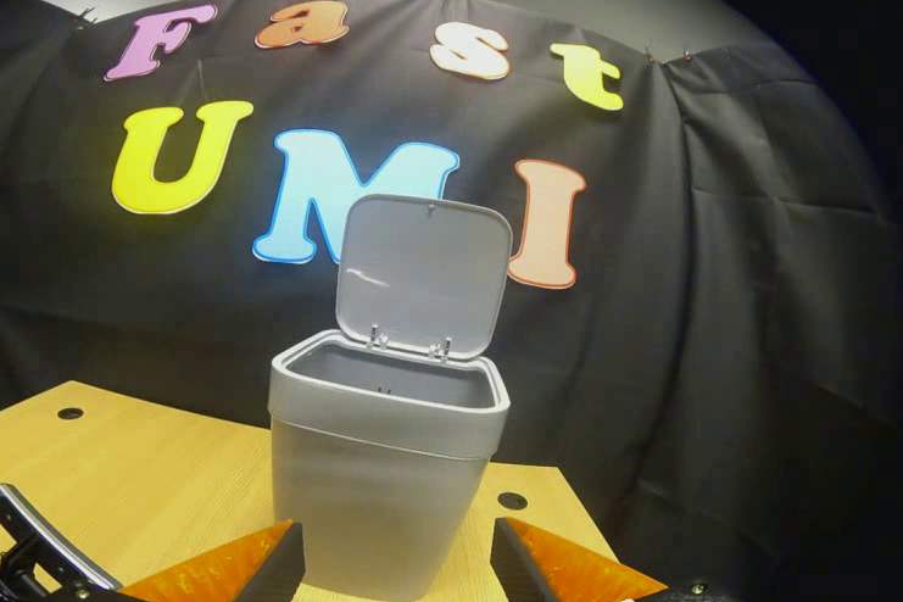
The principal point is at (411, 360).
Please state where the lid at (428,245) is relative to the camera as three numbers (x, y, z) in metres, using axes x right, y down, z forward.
0.030, -0.147, 0.423
